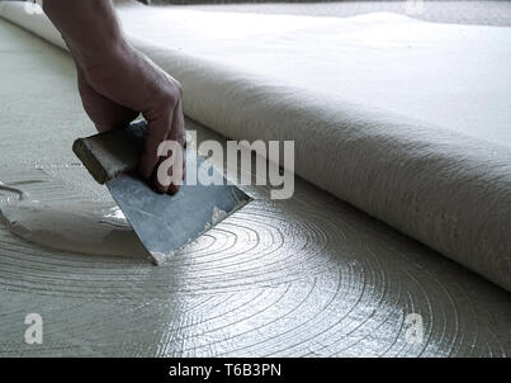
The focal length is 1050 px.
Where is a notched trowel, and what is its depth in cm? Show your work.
Pixel: (150, 204)
Opposite edges: (75, 141), (209, 227)
Size in pixels = sqrt((209 - 75)^2 + (227 - 141)^2) = 159 px
Physical size: about 18.8 cm
Distance = focal length * physical size / size in pixels = 1050 * 18.8 / 159 = 124.2 cm
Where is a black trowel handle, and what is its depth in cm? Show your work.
Pixel: (112, 151)
Opposite edges: (84, 164), (145, 136)
Size in pixels = sqrt((145 - 84)^2 + (164 - 136)^2) = 67 px
Physical size: about 7.9 cm
Distance = focal length * physical size / size in pixels = 1050 * 7.9 / 67 = 123.8 cm
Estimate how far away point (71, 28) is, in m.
1.18
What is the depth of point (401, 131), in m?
1.29
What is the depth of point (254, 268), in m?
1.18
